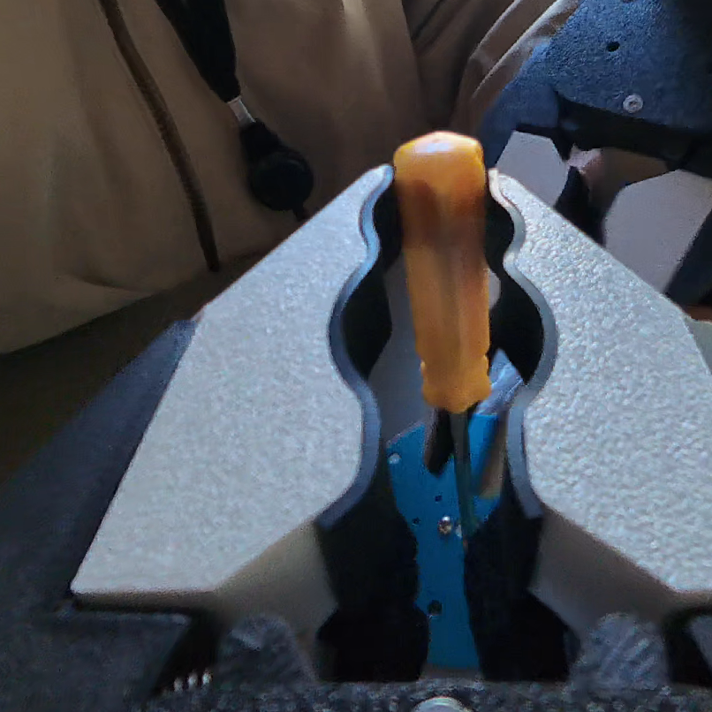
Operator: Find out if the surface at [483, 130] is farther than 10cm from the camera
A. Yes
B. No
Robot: A
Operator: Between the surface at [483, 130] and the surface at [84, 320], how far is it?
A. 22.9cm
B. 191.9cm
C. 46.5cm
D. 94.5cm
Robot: A
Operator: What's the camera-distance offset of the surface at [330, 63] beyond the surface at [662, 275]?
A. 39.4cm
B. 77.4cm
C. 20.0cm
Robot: C
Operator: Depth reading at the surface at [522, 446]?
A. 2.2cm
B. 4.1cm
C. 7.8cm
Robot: C
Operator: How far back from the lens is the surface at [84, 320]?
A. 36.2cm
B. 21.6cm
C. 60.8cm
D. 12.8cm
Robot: A
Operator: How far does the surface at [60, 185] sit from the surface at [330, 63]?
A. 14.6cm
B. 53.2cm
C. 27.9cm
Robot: A
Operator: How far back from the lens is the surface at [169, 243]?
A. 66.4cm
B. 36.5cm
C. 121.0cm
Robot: B
